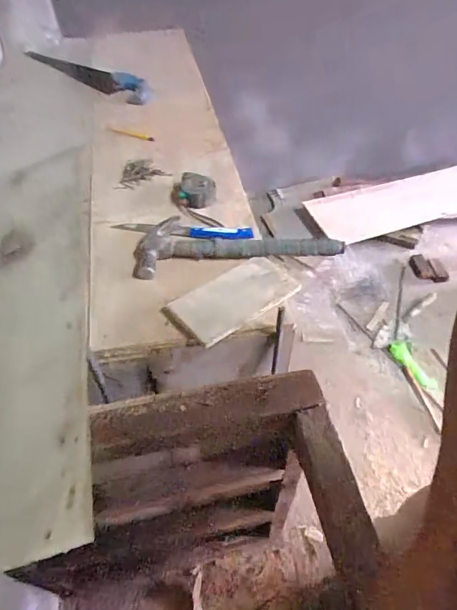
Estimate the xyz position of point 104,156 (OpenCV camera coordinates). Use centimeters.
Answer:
(-26.8, -32.0, 91.9)

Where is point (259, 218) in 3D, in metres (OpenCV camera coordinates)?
(0.143, -0.403, 1.972)

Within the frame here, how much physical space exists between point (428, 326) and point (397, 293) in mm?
183

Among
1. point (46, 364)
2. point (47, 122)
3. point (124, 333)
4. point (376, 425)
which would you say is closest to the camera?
point (46, 364)

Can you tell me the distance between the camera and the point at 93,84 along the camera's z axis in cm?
120.2

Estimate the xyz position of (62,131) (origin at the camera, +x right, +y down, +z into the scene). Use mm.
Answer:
(-465, -486, 1193)

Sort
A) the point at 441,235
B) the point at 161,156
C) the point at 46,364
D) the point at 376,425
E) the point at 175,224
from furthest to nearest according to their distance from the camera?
the point at 441,235
the point at 376,425
the point at 161,156
the point at 175,224
the point at 46,364

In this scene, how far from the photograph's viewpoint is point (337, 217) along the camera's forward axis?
6.135 ft

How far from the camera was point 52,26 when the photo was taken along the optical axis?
1353 mm

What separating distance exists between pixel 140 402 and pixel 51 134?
0.956 metres

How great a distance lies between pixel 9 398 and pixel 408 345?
4.478ft

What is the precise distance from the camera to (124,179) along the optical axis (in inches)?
34.31

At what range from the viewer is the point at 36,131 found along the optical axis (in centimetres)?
119.4

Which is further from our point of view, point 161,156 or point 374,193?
point 374,193

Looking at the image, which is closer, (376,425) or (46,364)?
(46,364)

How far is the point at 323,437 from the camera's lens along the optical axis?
530 mm

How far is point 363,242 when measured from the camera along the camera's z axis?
71.27 inches

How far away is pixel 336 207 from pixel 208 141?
1.064 m

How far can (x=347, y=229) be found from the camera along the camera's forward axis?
1845 mm

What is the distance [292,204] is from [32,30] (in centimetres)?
124.0

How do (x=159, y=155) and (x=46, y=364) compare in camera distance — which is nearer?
(x=46, y=364)

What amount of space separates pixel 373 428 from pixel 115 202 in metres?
1.028

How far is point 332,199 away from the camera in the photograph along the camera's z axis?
6.311 ft
